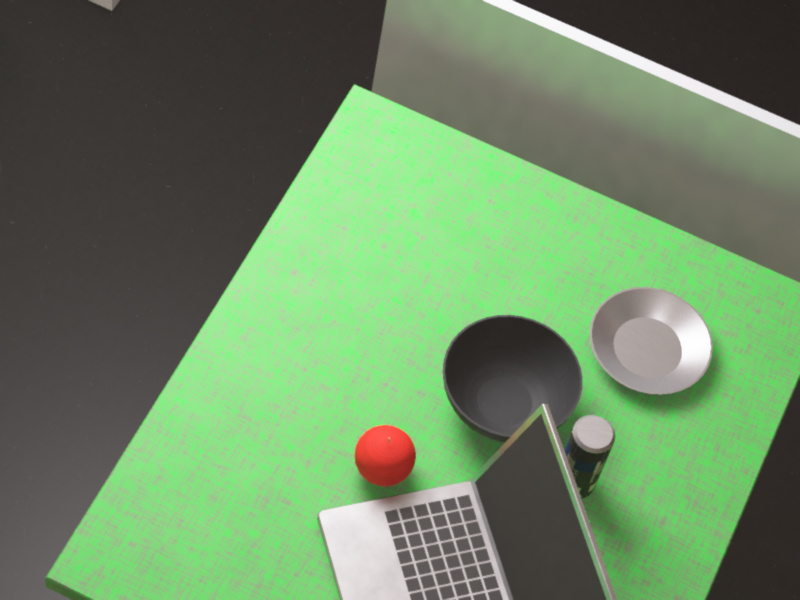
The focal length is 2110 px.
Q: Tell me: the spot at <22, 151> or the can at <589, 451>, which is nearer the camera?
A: the can at <589, 451>
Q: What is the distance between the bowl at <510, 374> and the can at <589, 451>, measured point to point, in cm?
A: approximately 23cm
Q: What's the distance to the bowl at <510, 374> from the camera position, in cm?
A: approximately 276cm
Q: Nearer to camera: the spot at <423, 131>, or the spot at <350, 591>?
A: the spot at <350, 591>
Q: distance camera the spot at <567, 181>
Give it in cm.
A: approximately 295cm
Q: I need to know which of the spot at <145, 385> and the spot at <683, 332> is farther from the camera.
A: the spot at <145, 385>
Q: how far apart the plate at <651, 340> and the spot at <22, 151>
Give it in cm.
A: approximately 159cm
